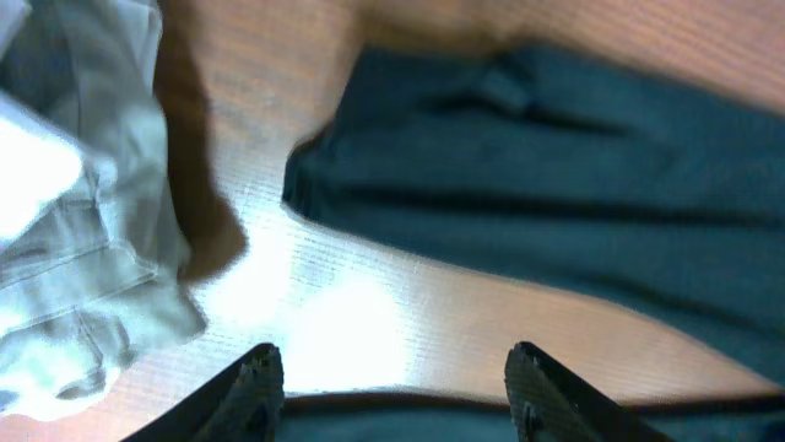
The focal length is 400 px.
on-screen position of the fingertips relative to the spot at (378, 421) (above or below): above
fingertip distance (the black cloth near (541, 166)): 16 cm
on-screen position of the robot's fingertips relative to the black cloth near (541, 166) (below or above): below
